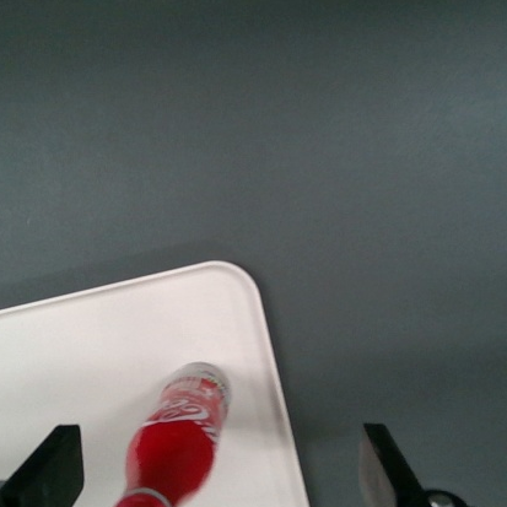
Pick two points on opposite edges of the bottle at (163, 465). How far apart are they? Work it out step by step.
Real span ≈ 4.2 cm
Edges: (129, 448), (201, 484)
Span in pixels = sqrt((201 - 129)^2 + (484 - 448)^2) = 80 px
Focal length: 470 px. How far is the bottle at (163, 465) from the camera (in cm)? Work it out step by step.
Distance from the camera = focal length * real span / span in pixels = 470 * 4.2 / 80 = 24.7 cm
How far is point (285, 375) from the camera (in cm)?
37.9
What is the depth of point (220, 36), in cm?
36.0
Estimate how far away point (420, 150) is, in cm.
36.1
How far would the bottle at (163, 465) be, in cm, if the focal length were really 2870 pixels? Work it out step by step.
Distance from the camera = focal length * real span / span in pixels = 2870 * 4.2 / 80 = 150.7 cm
